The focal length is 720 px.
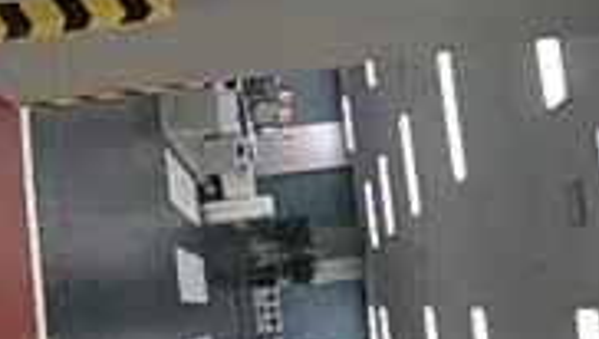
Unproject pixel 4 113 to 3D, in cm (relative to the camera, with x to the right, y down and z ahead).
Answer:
(-126.7, -23.8, 303.2)

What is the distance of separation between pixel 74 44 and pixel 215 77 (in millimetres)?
653

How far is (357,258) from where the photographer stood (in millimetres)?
10302

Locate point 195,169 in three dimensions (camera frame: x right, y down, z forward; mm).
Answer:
(-1264, 16, 8632)

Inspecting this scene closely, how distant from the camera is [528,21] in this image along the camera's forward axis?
2.794 metres

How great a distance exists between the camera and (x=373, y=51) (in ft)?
9.448

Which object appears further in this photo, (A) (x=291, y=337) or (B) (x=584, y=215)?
(A) (x=291, y=337)

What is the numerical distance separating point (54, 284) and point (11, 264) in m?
0.527

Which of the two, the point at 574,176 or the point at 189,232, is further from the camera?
the point at 189,232

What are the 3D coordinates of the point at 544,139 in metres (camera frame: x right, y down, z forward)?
(1.500, -0.168, 4.546)

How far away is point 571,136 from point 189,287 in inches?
169.91

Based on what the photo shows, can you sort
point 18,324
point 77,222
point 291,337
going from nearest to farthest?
1. point 18,324
2. point 77,222
3. point 291,337

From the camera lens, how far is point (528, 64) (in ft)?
15.456

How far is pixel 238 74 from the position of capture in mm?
2910

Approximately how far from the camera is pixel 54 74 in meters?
2.641

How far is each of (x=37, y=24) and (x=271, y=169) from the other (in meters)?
8.293

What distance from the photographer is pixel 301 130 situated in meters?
10.643

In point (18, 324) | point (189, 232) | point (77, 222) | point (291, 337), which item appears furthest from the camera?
point (291, 337)

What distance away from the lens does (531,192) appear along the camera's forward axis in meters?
4.841

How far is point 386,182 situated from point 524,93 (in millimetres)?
4483

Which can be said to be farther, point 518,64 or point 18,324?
point 518,64

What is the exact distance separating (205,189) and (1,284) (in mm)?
6476

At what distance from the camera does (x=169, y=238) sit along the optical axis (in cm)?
650.9
